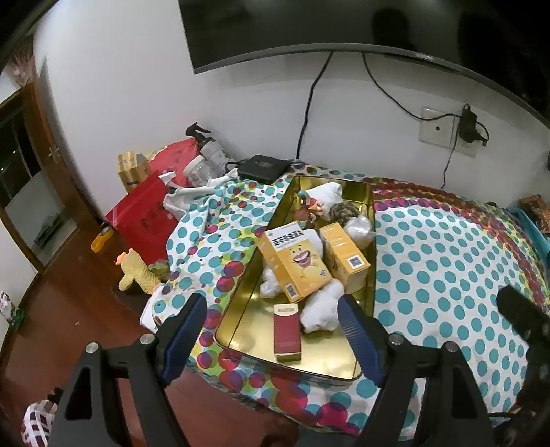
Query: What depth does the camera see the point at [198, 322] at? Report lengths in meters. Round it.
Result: Around 0.10 meters.
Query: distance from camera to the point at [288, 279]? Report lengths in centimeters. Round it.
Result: Roughly 23 centimeters.
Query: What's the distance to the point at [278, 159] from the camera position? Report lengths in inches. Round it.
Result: 22 inches from the camera.
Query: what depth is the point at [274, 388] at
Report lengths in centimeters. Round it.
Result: I'd say 19 centimeters.
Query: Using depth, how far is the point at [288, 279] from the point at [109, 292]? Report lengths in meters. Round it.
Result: ~1.43 meters
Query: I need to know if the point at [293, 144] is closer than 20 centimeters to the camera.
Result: no
